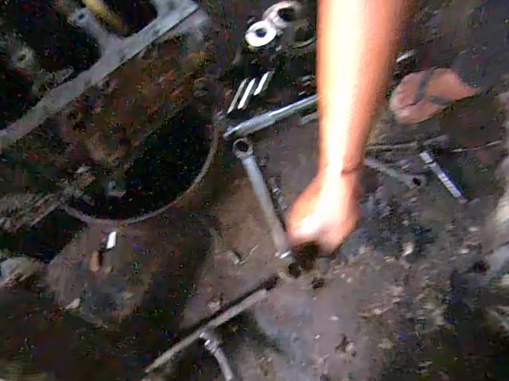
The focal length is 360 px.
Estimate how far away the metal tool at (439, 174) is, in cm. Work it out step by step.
Opposite edges: (422, 151), (461, 199)
True size across the line of sight ≈ 12.3 cm
Apparent size = √((461 - 422)² + (199 - 151)²) = 62 px
Distance = focal length · true size / apparent size = 360 · 12.3 / 62 = 71.4 cm
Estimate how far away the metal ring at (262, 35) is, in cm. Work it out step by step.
Opposite edges: (244, 34), (276, 34)
True size across the line of sight ≈ 7.4 cm
Apparent size = 276 - 244 = 32 px
Distance = focal length · true size / apparent size = 360 · 7.4 / 32 = 83.2 cm
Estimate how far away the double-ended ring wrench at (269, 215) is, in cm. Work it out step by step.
Opposite edges: (238, 138), (296, 275)
True size across the line of sight ≈ 29.4 cm
Apparent size = √((296 - 238)² + (275 - 138)²) = 149 px
Distance = focal length · true size / apparent size = 360 · 29.4 / 149 = 71.0 cm
